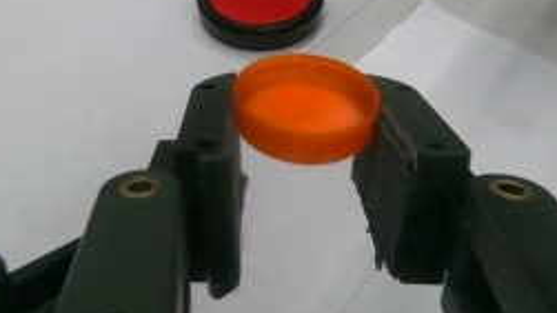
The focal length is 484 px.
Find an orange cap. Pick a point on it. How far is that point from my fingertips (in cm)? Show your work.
Where the fingertips would meet: at (288, 141), depth ≈ 10.8 cm
Orange cap: at (307, 107), depth ≈ 10.5 cm
Ahead = object depth − fingertip depth = 10.5 − 10.8 = -0.3 cm
Right of the fingertips ≈ 0.4 cm
Down from the fingertips ≈ -0.7 cm
Total distance = √(ahead² + right² + down²) = √((-0.3)² + 0.4² + (-0.7)²) = 0.9 cm
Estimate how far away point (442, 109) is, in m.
0.23
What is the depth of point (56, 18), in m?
0.27
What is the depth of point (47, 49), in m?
0.25
